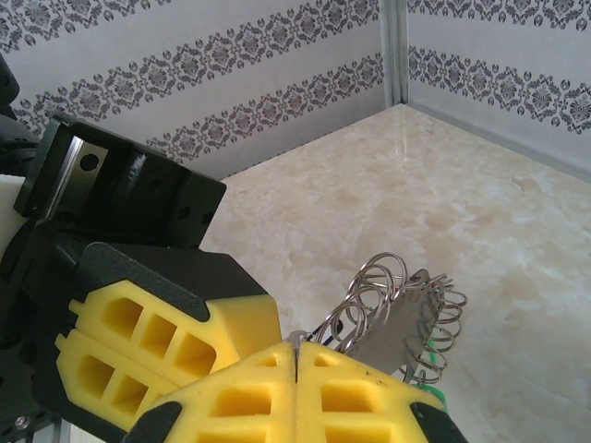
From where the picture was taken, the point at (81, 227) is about 12 cm away.
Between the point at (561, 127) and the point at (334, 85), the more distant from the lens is the point at (334, 85).
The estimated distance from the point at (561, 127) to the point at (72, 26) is 75 cm.
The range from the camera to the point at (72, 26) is 55 cm.
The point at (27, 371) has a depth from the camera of 12 cm.
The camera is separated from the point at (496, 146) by 60 cm.
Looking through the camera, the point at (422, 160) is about 62 cm away.
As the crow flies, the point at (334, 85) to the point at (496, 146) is 35 cm.
